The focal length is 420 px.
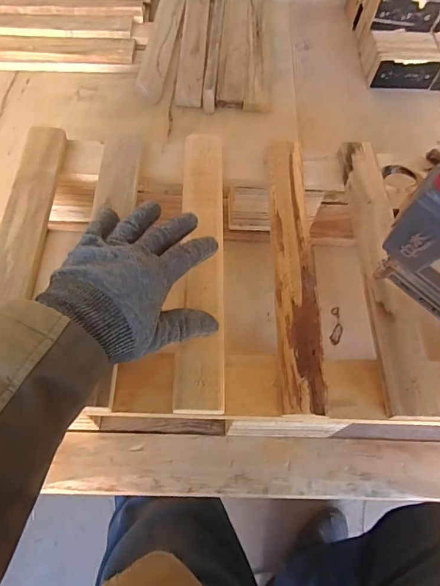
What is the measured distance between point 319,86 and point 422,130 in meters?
0.206

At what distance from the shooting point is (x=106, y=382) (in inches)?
15.02

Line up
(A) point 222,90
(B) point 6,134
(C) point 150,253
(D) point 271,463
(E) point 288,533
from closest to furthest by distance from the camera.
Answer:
1. (C) point 150,253
2. (D) point 271,463
3. (B) point 6,134
4. (A) point 222,90
5. (E) point 288,533

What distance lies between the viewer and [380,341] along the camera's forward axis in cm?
43.5

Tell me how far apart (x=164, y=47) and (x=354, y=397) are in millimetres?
728

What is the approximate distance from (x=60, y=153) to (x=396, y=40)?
2.174ft

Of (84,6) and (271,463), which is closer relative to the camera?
(271,463)

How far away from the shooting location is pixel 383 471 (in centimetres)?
49.1

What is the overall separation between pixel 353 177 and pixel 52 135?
38.0 centimetres

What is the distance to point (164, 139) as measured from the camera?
0.717m

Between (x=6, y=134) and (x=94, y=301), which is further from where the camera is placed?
(x=6, y=134)

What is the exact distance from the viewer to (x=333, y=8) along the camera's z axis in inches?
36.76

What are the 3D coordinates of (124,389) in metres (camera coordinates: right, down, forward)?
(-0.091, 0.092, 0.400)

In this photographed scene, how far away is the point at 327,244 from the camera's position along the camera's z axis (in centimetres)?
64.5

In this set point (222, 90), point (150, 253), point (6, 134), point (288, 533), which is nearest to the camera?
point (150, 253)

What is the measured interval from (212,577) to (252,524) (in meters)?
0.507

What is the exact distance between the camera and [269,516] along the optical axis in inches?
40.01

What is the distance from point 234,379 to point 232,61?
2.142ft

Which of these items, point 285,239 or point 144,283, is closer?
point 144,283

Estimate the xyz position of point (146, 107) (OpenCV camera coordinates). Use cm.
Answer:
(-13.2, -33.3, 74.3)

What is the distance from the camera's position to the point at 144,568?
0.512 meters

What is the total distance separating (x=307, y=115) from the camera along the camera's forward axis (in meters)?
0.769

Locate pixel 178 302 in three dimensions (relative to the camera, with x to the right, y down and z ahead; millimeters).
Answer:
(-42, 9, 427)
